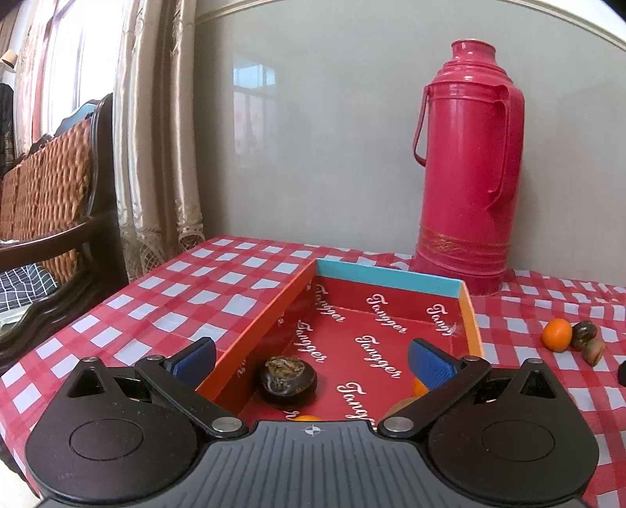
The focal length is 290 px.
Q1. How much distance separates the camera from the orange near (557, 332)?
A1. 0.237 meters

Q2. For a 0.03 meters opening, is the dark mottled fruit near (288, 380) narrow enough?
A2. No

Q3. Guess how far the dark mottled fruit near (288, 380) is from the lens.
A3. 0.205 meters

